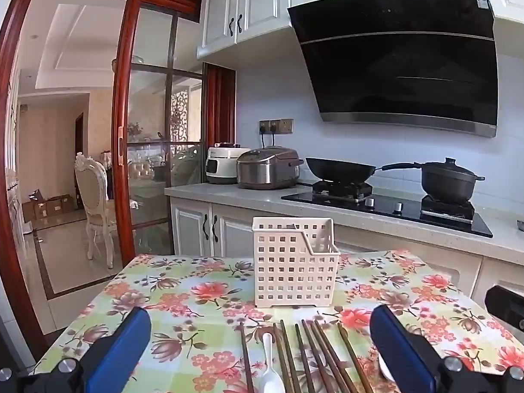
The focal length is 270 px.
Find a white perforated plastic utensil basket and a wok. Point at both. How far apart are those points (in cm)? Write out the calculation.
White perforated plastic utensil basket: at (294, 261), depth ~ 43.6 cm
Wok: at (341, 169), depth ~ 98.4 cm
Difference across the image ~ 39.6 cm
Depth difference = 98.4 - 43.6 = 54.8 cm
Distance = sqrt(difference across the image**2 + depth difference**2) = sqrt(39.6**2 + 54.8**2) = 67.6 cm
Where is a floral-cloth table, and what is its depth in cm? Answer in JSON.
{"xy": [185, 296], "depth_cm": 49.8}
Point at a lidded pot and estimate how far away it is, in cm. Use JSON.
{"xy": [449, 182], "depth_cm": 73.9}
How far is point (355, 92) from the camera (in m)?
1.063
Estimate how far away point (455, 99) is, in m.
0.778
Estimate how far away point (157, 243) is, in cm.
166.3
